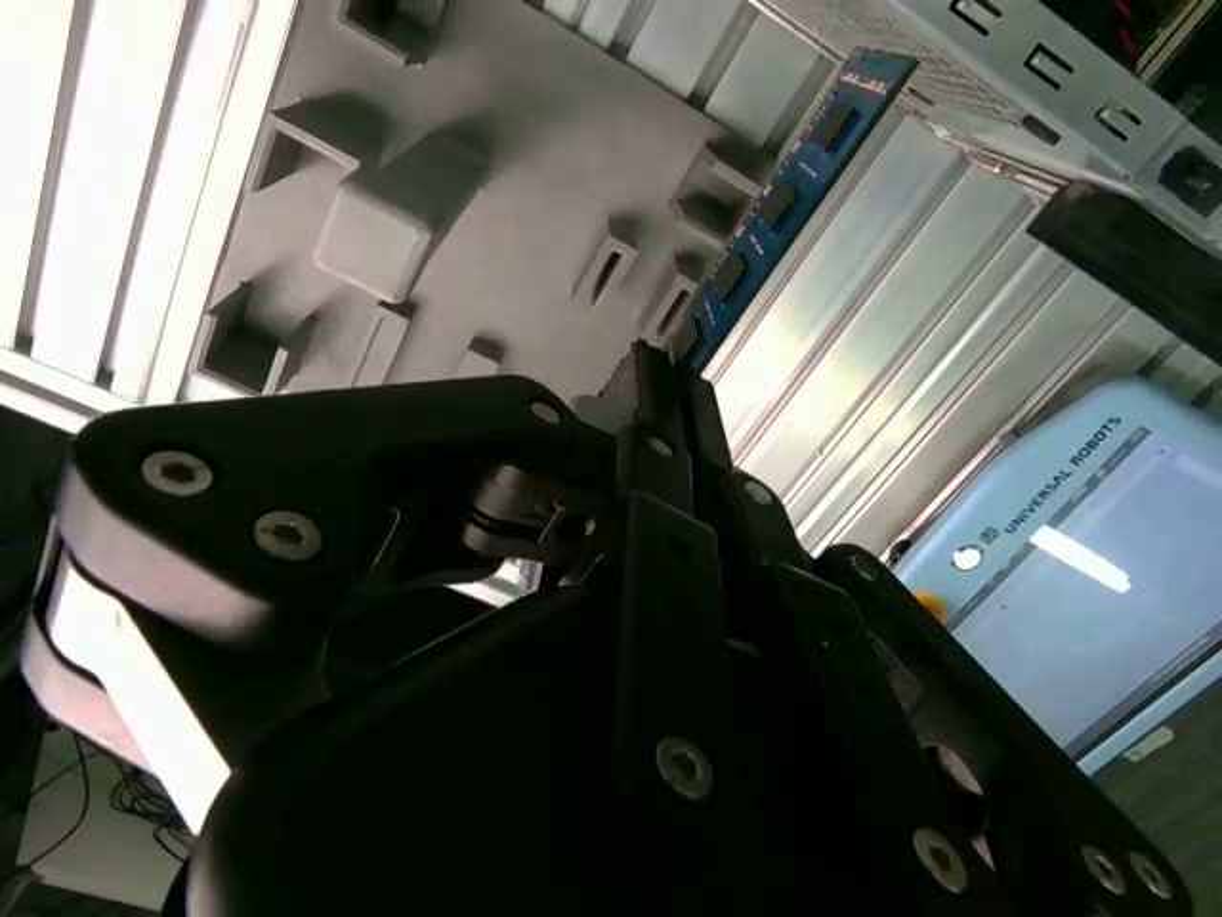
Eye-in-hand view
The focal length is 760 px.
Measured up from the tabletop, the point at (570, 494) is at 263 mm.
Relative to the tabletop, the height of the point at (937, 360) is 0 mm.
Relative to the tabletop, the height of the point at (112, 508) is 299 mm.
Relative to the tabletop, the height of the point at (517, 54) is 0 mm.
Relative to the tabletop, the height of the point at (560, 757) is 310 mm.
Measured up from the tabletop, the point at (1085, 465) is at 32 mm.
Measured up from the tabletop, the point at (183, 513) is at 297 mm.
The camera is 354 mm above the tabletop.
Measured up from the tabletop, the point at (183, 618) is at 303 mm.
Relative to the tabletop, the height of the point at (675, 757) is 311 mm.
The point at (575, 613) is 291 mm above the tabletop.
